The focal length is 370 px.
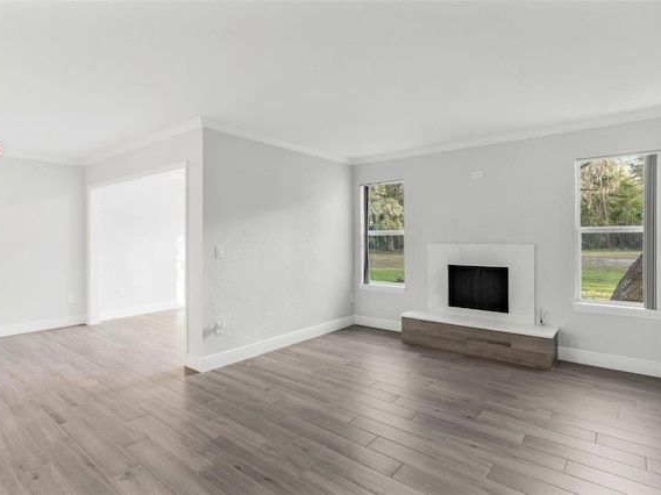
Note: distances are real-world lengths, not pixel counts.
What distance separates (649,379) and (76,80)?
5.67 m

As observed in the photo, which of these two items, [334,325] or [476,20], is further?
[334,325]

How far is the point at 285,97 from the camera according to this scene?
324 cm

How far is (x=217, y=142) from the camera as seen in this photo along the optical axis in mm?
3968

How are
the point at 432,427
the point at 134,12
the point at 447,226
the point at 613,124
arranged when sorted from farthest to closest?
the point at 447,226, the point at 613,124, the point at 432,427, the point at 134,12

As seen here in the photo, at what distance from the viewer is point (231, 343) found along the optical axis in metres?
4.13

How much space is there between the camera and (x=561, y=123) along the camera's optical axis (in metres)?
3.94

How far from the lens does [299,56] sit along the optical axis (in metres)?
2.51

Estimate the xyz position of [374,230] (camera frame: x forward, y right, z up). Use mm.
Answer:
(5853, 695, 268)

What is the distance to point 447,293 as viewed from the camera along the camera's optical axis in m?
4.86

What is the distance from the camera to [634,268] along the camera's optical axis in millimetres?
3756

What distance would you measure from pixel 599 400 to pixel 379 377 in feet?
6.13

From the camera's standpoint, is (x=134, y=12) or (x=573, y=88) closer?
(x=134, y=12)

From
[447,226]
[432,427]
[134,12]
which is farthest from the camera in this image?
[447,226]

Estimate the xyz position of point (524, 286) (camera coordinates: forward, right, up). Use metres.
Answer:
(4.30, 2.28, -0.46)

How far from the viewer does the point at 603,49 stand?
2.41 meters

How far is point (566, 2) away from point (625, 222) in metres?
2.81

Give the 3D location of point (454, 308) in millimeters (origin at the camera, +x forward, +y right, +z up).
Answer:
(4793, 1619, -797)

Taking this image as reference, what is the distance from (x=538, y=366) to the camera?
3.83 meters

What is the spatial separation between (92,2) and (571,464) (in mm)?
3713

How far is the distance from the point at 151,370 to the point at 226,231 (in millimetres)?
1645

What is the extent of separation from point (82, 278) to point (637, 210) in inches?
297

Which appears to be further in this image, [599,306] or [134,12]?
[599,306]
